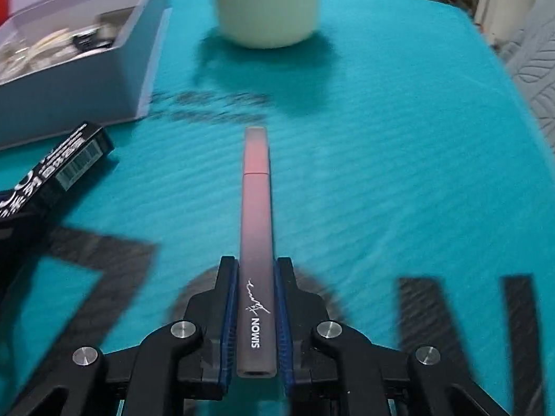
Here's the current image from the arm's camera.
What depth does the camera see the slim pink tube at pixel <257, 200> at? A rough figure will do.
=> 15 cm
